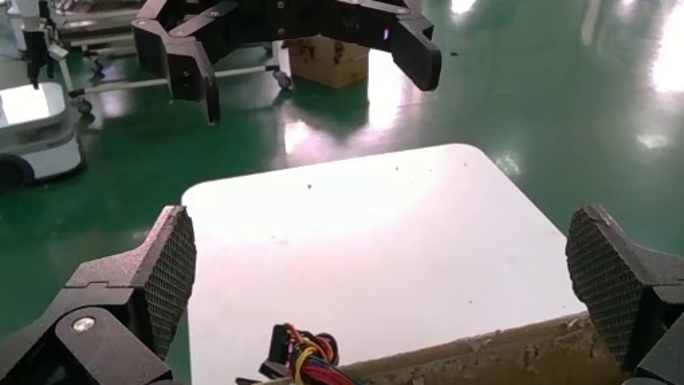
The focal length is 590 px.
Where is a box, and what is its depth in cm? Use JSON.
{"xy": [329, 61], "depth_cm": 323.4}
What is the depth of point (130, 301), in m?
0.109
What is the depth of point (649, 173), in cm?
234.4
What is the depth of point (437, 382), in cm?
39.6
